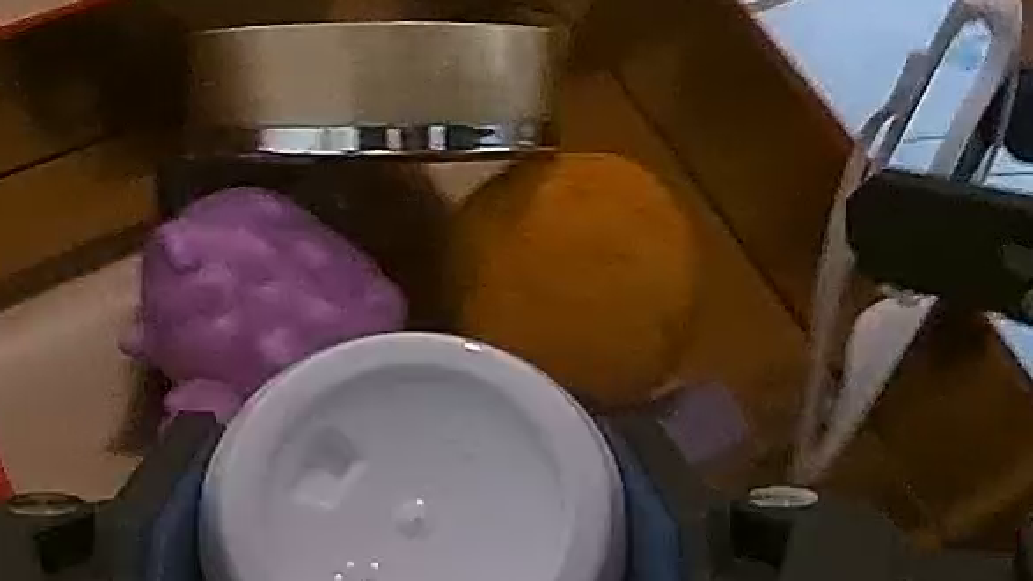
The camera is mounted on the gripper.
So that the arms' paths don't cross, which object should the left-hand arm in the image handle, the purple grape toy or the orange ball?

The purple grape toy

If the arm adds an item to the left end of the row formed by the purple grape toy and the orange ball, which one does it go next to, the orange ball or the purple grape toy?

The purple grape toy

